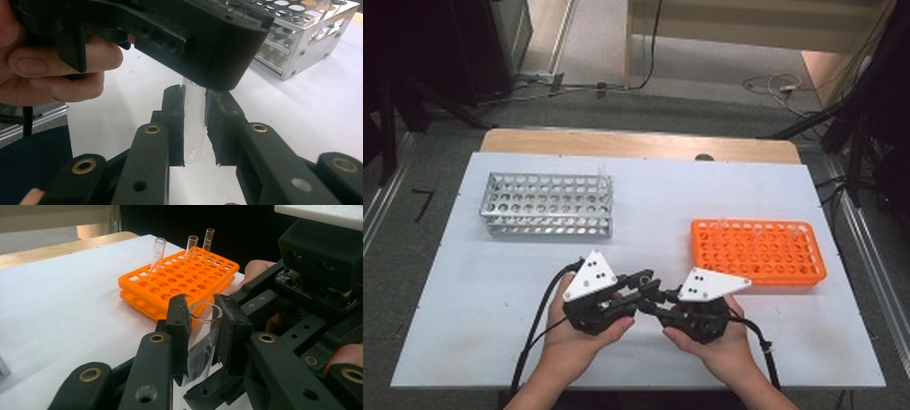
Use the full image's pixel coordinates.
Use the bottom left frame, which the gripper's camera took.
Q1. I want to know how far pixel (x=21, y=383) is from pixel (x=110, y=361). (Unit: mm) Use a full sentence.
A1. The Euclidean distance from pixel (x=21, y=383) to pixel (x=110, y=361) measures 86 mm.

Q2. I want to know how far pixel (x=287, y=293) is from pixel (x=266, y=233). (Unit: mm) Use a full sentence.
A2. The Euclidean distance from pixel (x=287, y=293) to pixel (x=266, y=233) measures 919 mm.

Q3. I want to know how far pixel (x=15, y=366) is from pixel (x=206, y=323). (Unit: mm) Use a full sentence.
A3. The Euclidean distance from pixel (x=15, y=366) to pixel (x=206, y=323) measures 233 mm.

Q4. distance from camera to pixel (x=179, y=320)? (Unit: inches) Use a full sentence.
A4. The z-distance from the camera to pixel (x=179, y=320) is 3.2 in.

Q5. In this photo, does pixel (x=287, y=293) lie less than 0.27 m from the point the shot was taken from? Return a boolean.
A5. true

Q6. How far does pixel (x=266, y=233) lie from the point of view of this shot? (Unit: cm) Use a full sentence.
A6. In camera coordinates, pixel (x=266, y=233) has a depth of 90.2 cm.

